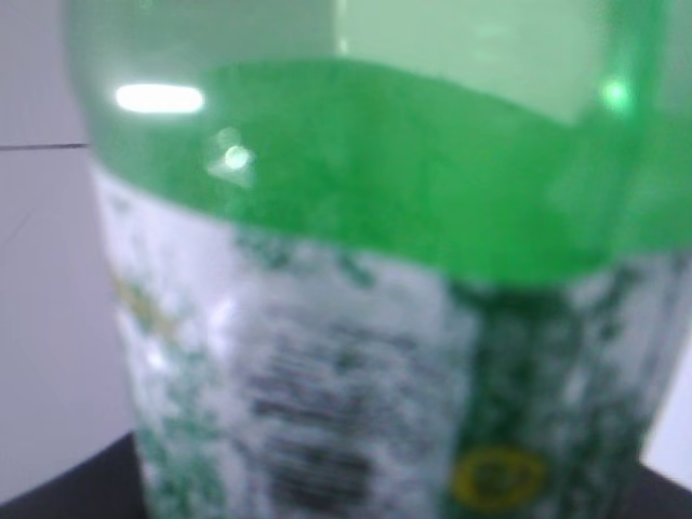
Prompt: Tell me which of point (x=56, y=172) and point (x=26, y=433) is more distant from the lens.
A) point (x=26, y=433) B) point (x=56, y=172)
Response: A

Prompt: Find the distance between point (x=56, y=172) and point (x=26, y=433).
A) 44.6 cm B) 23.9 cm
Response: B

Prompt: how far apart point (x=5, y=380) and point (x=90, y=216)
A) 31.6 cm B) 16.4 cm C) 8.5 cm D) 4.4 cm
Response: B

